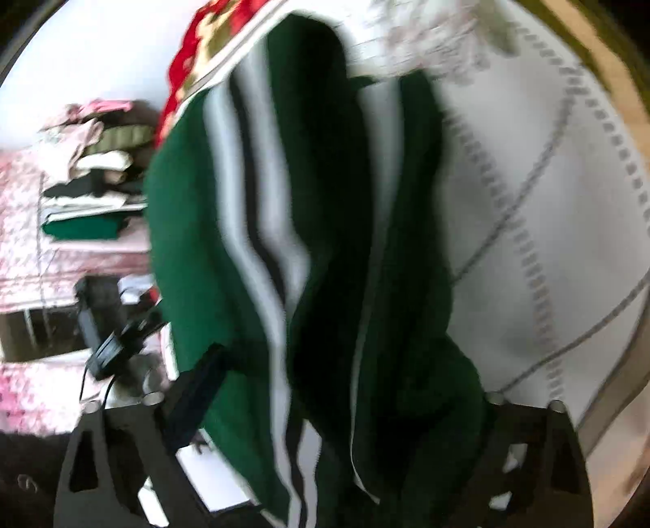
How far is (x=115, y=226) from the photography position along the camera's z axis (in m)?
1.265

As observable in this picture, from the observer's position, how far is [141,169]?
133.0 centimetres

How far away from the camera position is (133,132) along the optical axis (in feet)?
3.955

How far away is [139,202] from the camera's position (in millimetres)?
1329

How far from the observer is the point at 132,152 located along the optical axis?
4.097 ft

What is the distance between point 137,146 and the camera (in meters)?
1.281
